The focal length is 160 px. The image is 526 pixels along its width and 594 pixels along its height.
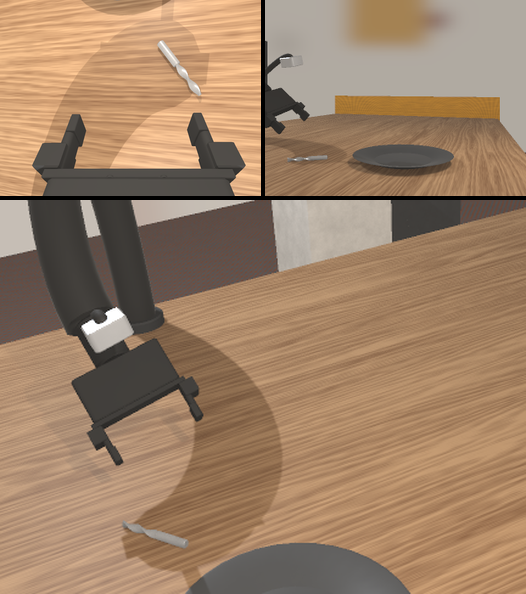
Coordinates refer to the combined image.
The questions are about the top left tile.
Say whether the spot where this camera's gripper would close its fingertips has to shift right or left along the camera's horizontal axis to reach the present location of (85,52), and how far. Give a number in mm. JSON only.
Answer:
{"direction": "left", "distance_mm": 78}

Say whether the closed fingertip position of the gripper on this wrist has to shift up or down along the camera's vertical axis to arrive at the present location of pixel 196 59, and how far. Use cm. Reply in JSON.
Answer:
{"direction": "up", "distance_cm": 7.3}

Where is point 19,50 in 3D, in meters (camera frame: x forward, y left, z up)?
(0.285, 0.200, 0.086)

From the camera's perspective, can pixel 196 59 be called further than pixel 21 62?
No

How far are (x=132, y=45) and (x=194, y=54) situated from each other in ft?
0.29

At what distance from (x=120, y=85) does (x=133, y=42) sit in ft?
0.21

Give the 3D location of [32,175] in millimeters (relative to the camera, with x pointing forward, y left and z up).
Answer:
(265, 165, -129)

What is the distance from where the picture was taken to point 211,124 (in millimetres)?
203

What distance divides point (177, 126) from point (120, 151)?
89 millimetres

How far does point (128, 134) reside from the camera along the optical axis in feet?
0.75

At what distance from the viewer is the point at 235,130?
197 millimetres

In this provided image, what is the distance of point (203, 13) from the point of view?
0.697 feet

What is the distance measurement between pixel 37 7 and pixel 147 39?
0.684 feet

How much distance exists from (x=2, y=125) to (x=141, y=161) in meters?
0.26

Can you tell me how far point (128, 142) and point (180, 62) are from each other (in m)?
0.13

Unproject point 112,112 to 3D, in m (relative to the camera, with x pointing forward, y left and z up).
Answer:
(0.236, 0.027, -0.022)

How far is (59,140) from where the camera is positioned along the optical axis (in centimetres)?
25.6

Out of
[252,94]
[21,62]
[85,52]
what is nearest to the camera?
[252,94]

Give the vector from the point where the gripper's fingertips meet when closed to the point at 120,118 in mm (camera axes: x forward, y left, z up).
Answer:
(87, 20, -8)

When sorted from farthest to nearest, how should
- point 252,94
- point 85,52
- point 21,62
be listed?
point 21,62
point 85,52
point 252,94

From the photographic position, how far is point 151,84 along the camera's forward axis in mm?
224

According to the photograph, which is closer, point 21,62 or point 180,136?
point 180,136

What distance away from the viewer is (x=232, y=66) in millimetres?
201

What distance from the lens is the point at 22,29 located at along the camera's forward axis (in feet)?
0.94

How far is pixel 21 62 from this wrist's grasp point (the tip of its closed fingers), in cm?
25.7

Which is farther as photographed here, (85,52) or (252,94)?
(85,52)

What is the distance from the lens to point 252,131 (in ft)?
0.63
